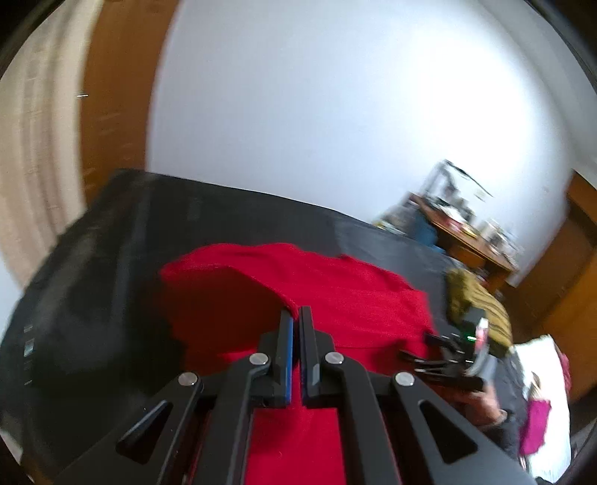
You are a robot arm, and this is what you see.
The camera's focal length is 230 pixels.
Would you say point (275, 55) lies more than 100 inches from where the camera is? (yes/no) No.
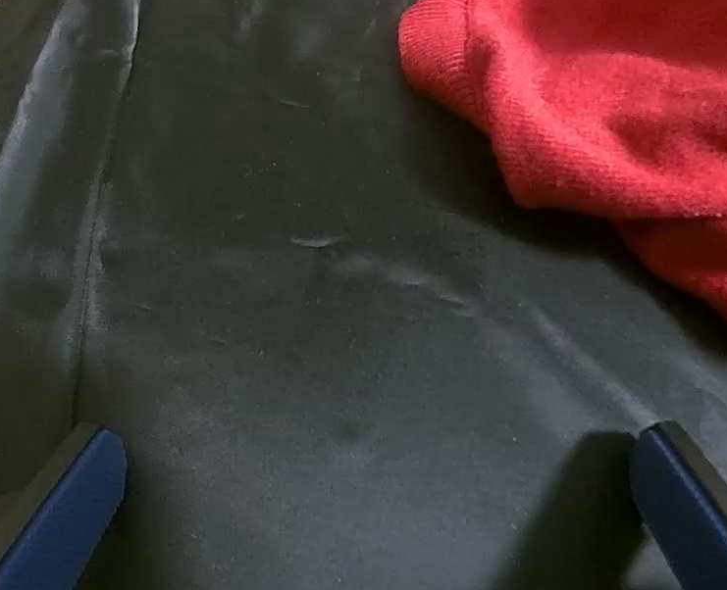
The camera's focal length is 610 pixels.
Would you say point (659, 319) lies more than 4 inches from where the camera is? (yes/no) Yes.
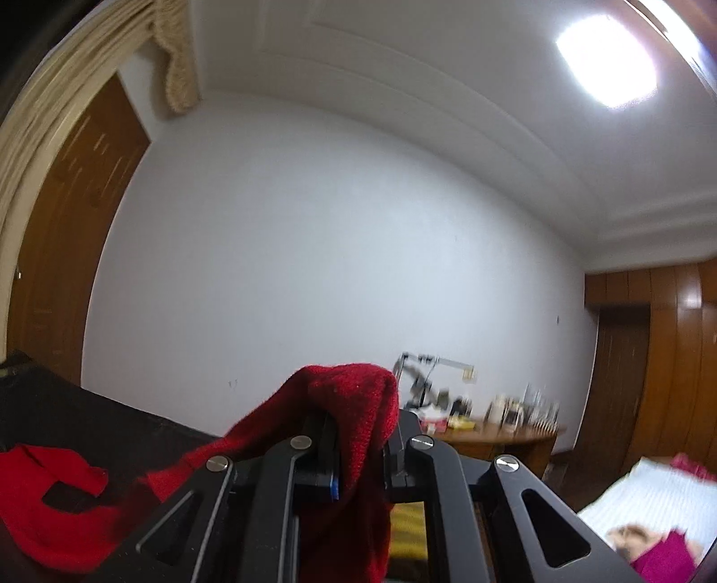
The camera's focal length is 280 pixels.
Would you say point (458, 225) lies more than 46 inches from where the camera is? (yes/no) Yes.
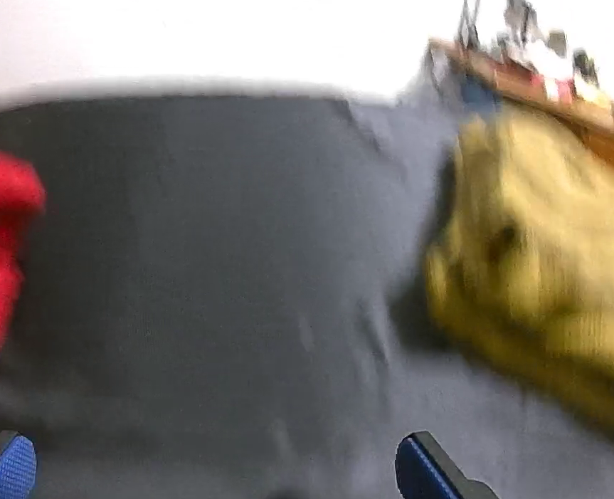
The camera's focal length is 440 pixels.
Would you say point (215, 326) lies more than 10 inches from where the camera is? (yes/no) No.
